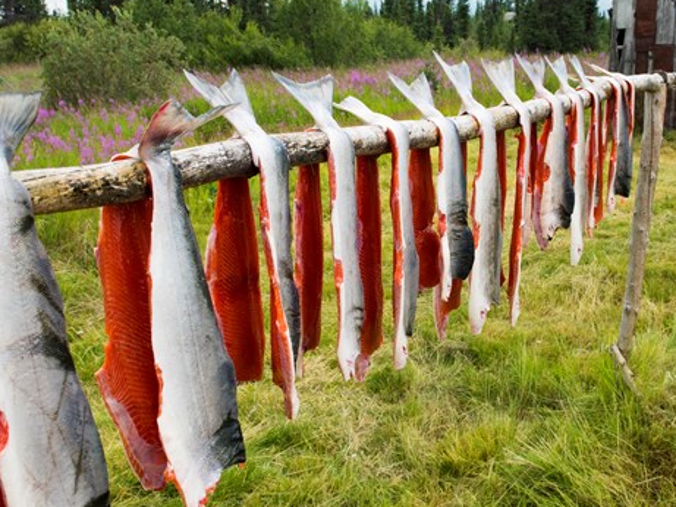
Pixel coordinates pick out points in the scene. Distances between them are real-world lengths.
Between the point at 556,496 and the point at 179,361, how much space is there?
2.16m

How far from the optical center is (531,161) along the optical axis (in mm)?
2799

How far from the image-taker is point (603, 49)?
41.2 metres

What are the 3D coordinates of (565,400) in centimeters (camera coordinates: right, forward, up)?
(122, 360, -79)

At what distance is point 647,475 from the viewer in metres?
2.97

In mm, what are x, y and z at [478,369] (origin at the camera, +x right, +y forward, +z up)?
(856, 4078, -710)

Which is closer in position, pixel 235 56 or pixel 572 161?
pixel 572 161

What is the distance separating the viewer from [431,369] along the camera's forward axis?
4.06 metres

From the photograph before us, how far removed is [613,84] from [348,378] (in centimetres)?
246

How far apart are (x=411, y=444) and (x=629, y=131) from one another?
2.04 m

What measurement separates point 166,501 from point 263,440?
62cm

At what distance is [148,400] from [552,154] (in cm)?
202

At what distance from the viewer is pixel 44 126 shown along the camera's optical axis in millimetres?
8652

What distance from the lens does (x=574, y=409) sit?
11.3ft

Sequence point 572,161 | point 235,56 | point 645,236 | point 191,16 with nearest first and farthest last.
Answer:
point 572,161 < point 645,236 < point 235,56 < point 191,16

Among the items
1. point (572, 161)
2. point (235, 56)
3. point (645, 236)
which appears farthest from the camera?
point (235, 56)

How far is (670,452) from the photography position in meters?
3.12

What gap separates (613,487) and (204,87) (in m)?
2.42

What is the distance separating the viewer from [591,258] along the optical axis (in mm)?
5830

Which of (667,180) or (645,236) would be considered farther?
(667,180)

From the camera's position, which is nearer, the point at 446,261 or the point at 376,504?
the point at 446,261

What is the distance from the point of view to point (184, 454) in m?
1.33

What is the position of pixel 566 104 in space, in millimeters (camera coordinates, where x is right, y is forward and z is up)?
(960, 2809, 626)
